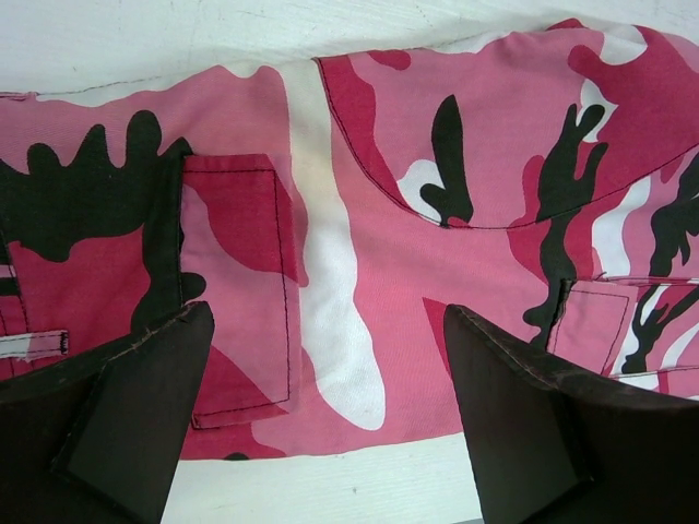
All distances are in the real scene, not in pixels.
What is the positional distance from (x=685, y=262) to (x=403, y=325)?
0.236m

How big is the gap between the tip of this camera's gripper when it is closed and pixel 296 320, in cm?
6.7

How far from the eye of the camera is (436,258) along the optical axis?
0.770ft

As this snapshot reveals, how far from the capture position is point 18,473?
6.4 centimetres

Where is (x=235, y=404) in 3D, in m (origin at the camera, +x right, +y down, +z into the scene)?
(-0.052, 0.068, 0.210)

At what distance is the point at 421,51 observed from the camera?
20.8 cm

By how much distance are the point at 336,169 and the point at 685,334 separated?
0.325 m

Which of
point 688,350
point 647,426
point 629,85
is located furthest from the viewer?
point 688,350

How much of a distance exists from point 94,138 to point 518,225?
21.7 cm

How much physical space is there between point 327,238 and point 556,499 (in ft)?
0.506

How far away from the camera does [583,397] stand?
0.223 feet

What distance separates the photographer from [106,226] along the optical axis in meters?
0.183

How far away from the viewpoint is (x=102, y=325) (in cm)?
19.0

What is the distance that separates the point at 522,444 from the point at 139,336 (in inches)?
3.64

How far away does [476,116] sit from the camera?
22.5 centimetres

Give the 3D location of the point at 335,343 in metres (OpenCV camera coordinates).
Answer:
(-0.003, 0.041, 0.230)

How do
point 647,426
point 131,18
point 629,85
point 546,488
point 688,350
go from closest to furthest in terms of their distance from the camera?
1. point 647,426
2. point 546,488
3. point 131,18
4. point 629,85
5. point 688,350

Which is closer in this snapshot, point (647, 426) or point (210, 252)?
point (647, 426)

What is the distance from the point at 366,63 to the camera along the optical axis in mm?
202

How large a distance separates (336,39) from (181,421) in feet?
0.617

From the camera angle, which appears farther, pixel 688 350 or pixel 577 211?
pixel 688 350

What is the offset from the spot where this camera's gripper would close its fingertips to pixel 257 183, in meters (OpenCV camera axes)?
(-0.032, -0.054, 0.043)

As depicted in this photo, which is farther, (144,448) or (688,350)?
(688,350)

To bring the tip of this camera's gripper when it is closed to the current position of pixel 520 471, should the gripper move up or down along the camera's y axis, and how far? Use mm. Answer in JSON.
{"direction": "down", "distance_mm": 25}

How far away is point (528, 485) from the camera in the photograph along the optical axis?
0.083m

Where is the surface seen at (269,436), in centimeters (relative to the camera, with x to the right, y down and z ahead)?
(-3.7, 8.7, 21.8)

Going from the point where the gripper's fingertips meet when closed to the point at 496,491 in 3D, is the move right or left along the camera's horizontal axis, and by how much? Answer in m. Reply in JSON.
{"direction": "right", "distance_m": 0.042}
